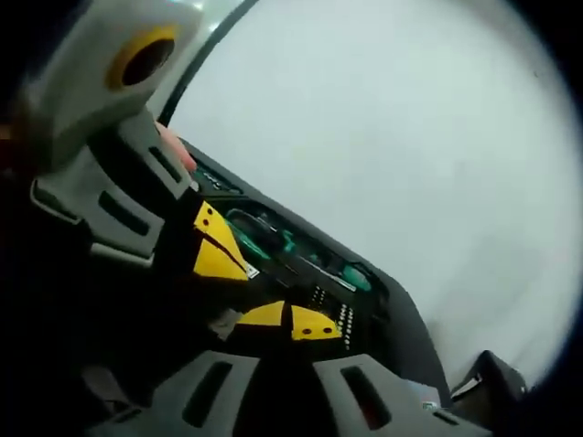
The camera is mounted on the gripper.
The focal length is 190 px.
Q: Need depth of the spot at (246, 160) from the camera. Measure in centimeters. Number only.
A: 63.3
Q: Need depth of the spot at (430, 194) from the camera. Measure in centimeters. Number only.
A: 46.8
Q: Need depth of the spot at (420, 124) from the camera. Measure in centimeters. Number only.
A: 45.0
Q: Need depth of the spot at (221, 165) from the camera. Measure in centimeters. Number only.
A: 63.6
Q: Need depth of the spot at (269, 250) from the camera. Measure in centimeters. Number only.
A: 22.1
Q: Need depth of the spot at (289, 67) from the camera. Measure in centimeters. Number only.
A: 54.6
